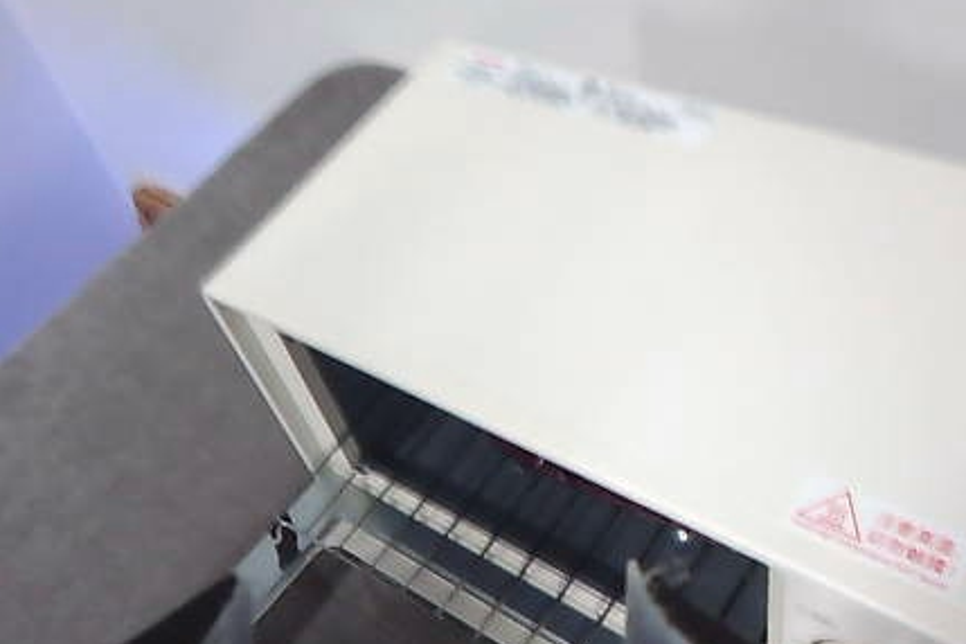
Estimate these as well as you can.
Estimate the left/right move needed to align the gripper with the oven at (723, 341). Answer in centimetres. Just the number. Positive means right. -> +10.4
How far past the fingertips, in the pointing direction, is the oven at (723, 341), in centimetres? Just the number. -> 24.8
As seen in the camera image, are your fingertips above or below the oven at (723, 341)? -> below
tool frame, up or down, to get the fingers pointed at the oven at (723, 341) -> down
